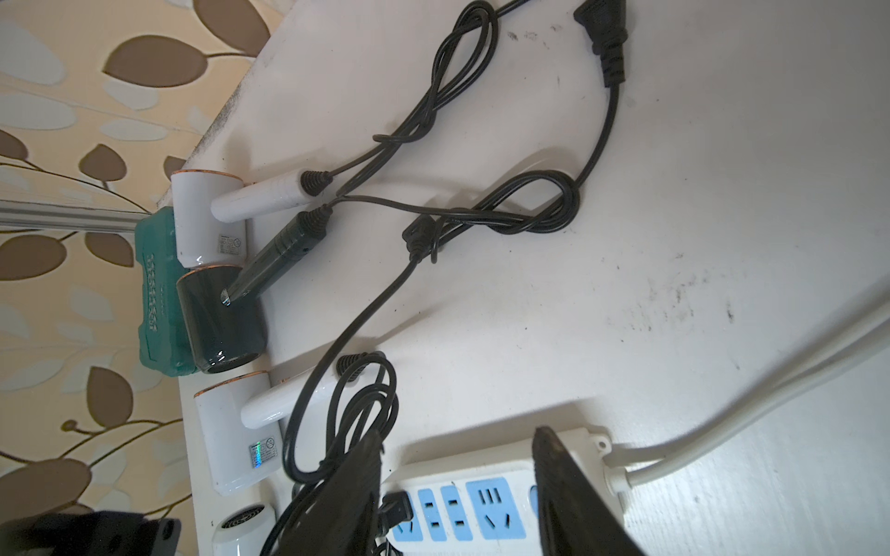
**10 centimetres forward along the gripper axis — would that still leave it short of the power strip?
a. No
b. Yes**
a

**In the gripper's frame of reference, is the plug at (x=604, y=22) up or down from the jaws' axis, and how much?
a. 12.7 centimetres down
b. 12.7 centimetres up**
b

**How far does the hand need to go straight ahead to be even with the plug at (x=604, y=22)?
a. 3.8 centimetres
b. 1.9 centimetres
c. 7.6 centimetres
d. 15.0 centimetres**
d

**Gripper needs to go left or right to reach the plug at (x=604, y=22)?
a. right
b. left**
a

